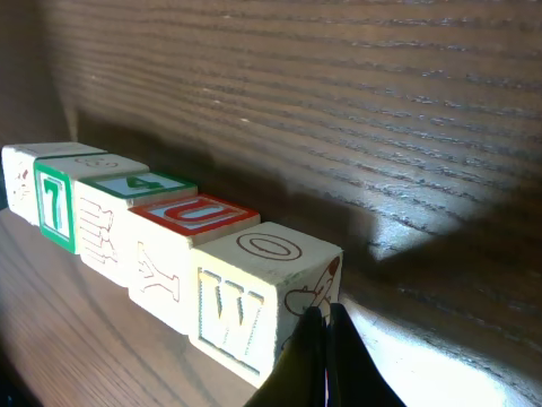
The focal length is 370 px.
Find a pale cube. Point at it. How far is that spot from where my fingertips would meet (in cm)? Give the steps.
Where the fingertips would meet: at (317, 336), depth ≈ 9.5 cm
Pale cube: at (104, 193), depth ≈ 10.9 cm
Ahead = object depth − fingertip depth = 10.9 − 9.5 = 1.4 cm
Right of the fingertips ≈ -6.4 cm
Down from the fingertips ≈ -3.7 cm
Distance = √(ahead² + right² + down²) = √(1.4² + (-6.4)² + (-3.7)²) = 7.5 cm
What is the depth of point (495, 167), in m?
0.08
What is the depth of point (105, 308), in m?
0.19
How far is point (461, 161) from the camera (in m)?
0.08
